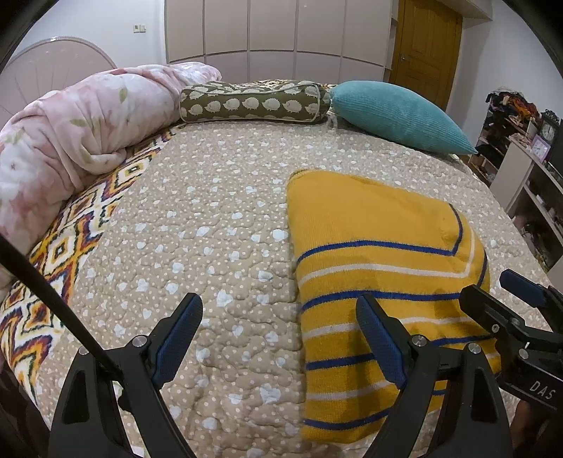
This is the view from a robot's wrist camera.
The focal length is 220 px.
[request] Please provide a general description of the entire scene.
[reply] The photo shows a bedroom with a bed covered by a pale patterned bedspread, on which a striped garment is laid out. Two cushions rest at the far end of the bed, and a bundled pink floral cover lies along the left side. Black gripper fingers are visible in the foreground, and cluttered shelves stand on the right.
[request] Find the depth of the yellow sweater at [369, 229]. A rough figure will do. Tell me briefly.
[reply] 168 millimeters, roughly.
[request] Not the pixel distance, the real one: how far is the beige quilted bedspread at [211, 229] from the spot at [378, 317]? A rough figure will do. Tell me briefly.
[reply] approx 216 millimeters
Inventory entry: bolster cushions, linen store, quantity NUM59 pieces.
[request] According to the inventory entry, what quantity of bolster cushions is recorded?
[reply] NUM59 pieces
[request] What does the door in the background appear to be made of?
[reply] Wood
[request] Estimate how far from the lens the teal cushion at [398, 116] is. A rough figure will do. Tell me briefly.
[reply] Estimated at 406 millimeters.
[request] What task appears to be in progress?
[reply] A striped garment on the bed appears to be being handled, possibly for folding.
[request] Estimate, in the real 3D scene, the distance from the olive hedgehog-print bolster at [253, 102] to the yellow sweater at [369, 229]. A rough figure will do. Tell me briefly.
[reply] ~465 millimeters
